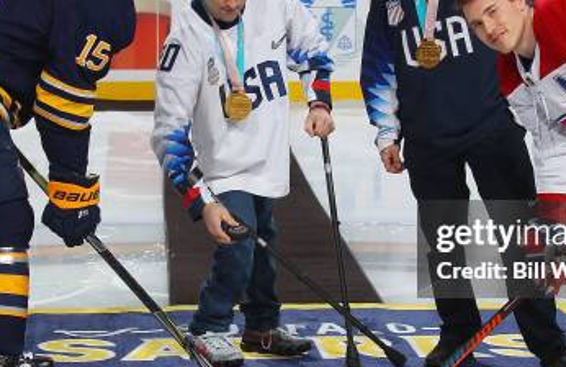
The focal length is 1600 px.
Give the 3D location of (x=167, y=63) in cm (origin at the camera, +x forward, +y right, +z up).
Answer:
(513, -37, 38)

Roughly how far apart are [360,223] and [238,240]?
2.59 meters

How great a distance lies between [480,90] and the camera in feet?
16.9

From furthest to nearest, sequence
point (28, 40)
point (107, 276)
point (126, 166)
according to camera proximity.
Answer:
1. point (126, 166)
2. point (107, 276)
3. point (28, 40)

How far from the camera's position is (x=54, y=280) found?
6.45 m

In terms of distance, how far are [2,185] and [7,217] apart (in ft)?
0.29

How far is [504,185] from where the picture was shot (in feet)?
16.9

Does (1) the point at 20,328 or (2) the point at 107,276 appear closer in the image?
(1) the point at 20,328

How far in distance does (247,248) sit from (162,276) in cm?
143

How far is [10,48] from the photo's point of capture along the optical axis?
4569mm

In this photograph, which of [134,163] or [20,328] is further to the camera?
[134,163]

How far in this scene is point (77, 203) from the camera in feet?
14.8

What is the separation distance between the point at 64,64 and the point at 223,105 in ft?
2.78

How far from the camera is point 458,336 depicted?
524cm

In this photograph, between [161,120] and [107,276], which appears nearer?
[161,120]

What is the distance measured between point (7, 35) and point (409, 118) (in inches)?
55.7

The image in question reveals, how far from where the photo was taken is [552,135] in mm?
4654

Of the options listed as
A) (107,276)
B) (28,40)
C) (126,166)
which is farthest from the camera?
(126,166)

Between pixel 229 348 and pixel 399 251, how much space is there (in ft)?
6.14

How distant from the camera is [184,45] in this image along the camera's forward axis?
5.12 meters

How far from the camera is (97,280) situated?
6450 millimetres

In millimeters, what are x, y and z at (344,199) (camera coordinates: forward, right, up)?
(8171, 313, -79)

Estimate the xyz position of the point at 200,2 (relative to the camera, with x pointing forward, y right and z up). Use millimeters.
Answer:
(5140, -265, 581)
